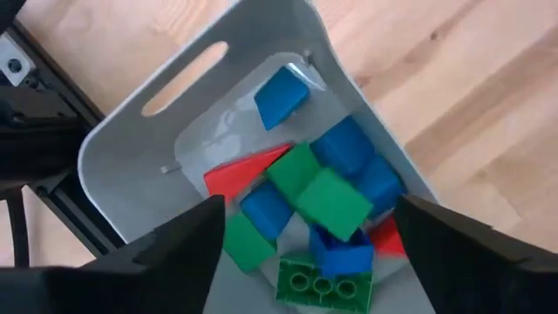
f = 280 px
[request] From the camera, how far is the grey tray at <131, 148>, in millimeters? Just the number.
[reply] 165
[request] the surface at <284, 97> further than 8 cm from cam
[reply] Yes
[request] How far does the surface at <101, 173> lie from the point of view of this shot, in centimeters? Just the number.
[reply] 14.6
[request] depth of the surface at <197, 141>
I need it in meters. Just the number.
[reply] 0.211
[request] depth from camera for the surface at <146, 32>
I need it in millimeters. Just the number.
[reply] 204
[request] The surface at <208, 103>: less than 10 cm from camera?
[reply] No
